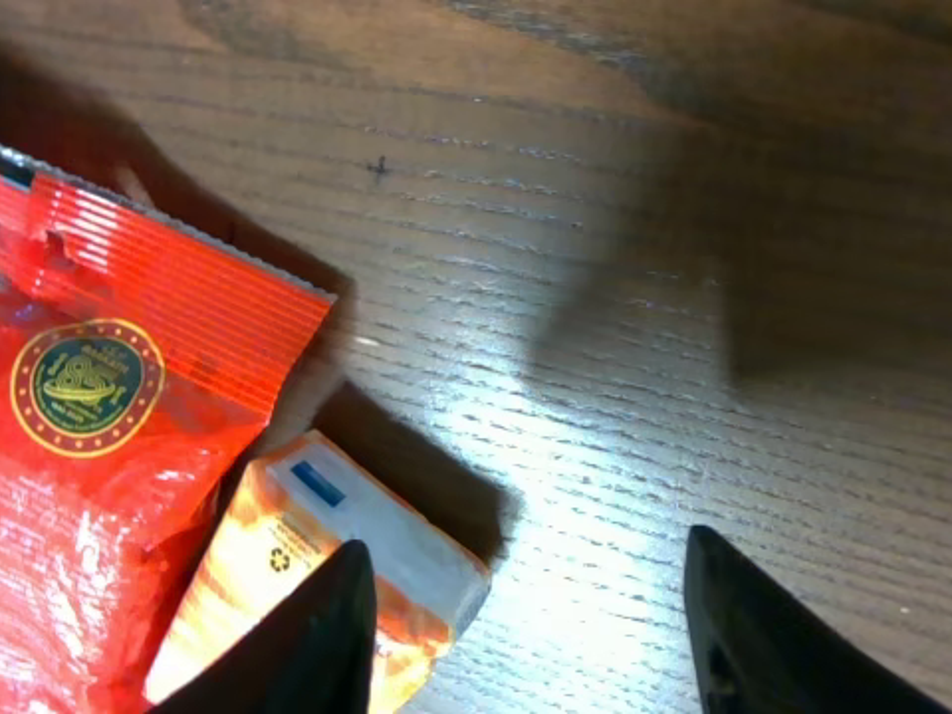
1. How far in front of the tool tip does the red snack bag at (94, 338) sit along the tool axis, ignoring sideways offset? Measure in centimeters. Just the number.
4.5
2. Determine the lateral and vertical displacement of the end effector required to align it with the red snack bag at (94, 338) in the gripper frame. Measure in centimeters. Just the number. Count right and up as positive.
(-8.4, 2.1)
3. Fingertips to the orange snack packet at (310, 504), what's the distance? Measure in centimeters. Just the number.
4.9
